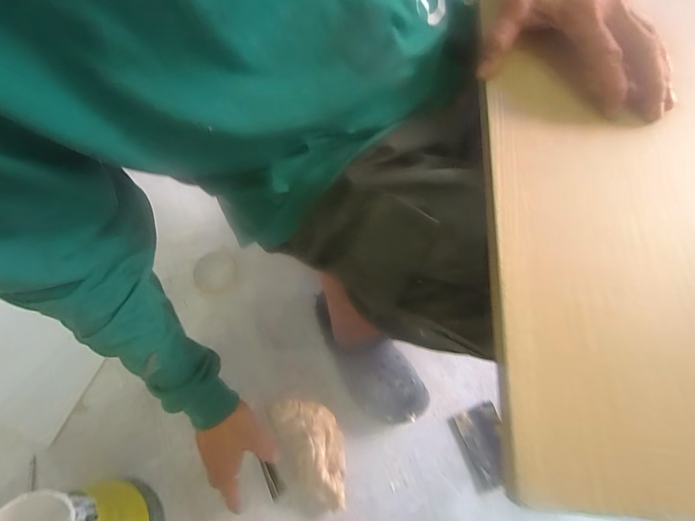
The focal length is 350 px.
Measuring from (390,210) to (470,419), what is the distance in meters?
0.451

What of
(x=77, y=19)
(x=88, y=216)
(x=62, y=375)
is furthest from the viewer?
(x=62, y=375)

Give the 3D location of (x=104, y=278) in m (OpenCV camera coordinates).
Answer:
(-0.219, 0.016, 0.319)

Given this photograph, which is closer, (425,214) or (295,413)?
(425,214)

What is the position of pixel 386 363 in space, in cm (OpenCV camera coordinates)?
(6.3, 16.9, 57.7)

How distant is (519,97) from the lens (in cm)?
30.4

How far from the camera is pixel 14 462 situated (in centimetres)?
56.3

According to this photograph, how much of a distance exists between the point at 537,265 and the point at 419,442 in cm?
43.7

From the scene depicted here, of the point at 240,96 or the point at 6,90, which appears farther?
the point at 240,96

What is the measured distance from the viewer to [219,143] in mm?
250

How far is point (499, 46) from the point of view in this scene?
296 millimetres

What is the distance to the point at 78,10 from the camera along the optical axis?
0.154 metres

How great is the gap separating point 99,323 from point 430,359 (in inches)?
19.53

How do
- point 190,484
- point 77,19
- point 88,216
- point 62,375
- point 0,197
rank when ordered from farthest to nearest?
point 62,375, point 190,484, point 88,216, point 0,197, point 77,19

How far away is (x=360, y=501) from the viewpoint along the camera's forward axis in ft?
1.776

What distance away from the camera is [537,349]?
0.750ft

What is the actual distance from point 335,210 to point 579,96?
22.6 cm

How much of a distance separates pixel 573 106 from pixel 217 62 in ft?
0.908

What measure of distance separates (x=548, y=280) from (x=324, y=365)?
445 millimetres

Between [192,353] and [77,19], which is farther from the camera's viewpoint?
[192,353]

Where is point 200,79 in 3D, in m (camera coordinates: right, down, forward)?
(-0.091, -0.112, 0.219)

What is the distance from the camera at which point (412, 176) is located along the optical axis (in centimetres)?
30.0

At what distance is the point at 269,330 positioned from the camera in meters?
0.650
